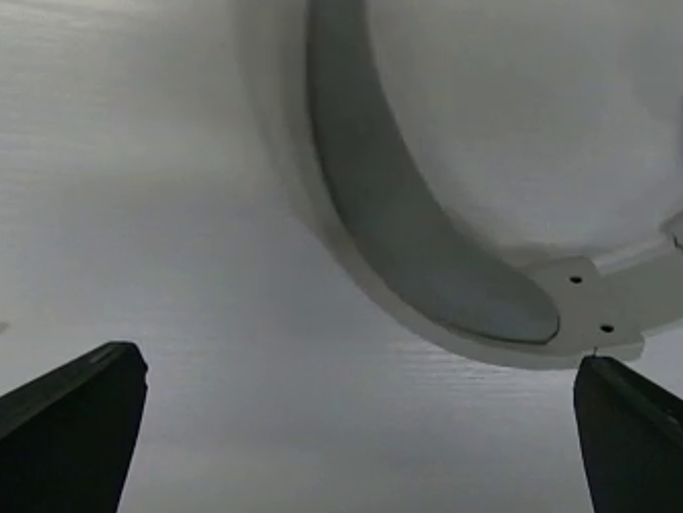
(1) depth from camera for pixel (341, 509)
A. 2.5 inches B. 10.5 inches C. 5.1 inches
Solution: B
(2) depth from camera for pixel (436, 96)
A. 9.2 inches B. 19.7 inches
Solution: A
(3) depth from camera for pixel (609, 428)
A. 9.0 inches B. 4.6 inches C. 2.3 inches
Solution: B
(4) depth from camera for pixel (404, 443)
A. 19.2 inches B. 35.5 inches C. 10.4 inches D. 65.5 inches
Solution: C
